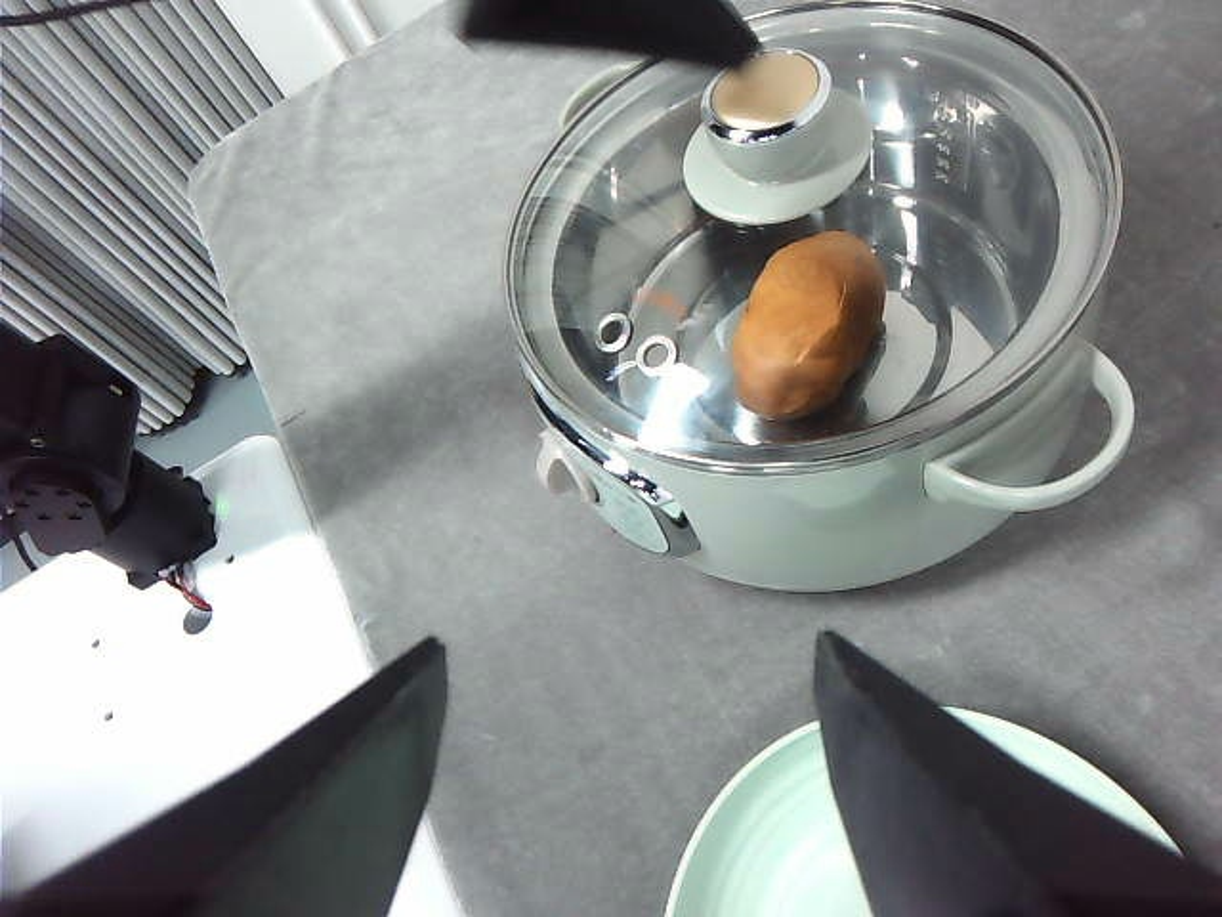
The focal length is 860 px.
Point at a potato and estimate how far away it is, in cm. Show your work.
Position in the image: (812, 319)
Opposite edges: (763, 414), (853, 235)
Apparent size = sqrt((853 - 763)^2 + (414 - 235)^2) = 200 px
Physical size: about 9.0 cm
Distance from the camera = focal length * physical size / apparent size = 860 * 9.0 / 200 = 38.7 cm
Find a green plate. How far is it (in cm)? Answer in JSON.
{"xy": [766, 851], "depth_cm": 35.8}
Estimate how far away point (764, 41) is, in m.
0.397
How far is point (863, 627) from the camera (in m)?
0.399
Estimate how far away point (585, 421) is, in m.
0.335
